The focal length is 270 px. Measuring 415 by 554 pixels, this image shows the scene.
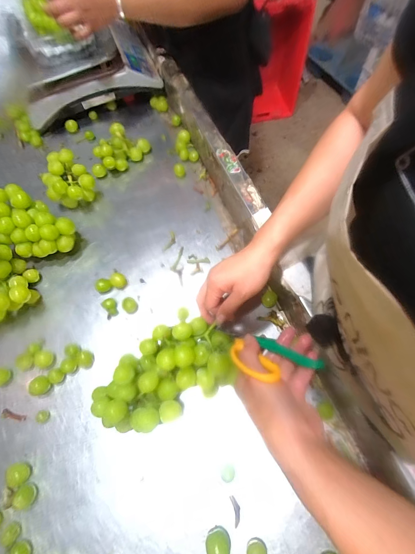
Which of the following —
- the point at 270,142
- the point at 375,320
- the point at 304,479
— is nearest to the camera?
the point at 375,320

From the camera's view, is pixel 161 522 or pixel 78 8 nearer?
pixel 161 522

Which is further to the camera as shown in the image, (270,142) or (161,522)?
(270,142)

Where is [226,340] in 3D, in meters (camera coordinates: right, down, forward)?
(0.025, 0.083, 0.360)

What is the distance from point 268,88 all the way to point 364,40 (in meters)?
0.811

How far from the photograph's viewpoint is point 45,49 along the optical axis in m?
0.545

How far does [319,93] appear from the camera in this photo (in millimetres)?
1732

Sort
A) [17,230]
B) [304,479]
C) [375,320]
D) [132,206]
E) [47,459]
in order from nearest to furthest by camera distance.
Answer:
[375,320], [304,479], [47,459], [17,230], [132,206]

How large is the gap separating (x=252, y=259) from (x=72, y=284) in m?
0.342

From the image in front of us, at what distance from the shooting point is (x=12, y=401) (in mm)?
401

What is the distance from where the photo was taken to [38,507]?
13.73 inches

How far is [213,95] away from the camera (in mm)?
702

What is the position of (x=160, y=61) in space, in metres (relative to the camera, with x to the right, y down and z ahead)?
(-0.113, -0.519, 0.626)

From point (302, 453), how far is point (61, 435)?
0.341 metres

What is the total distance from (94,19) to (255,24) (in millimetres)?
366

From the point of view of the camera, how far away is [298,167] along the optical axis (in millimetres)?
1630

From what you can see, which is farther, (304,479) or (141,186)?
(141,186)

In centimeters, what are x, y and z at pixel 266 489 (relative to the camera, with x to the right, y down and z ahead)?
(7.4, 26.7, 34.7)

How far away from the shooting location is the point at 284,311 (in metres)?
0.421

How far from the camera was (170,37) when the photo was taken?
1.770ft

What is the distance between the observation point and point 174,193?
1.867 ft

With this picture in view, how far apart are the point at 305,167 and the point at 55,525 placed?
1.779 feet

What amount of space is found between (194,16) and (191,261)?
474 mm
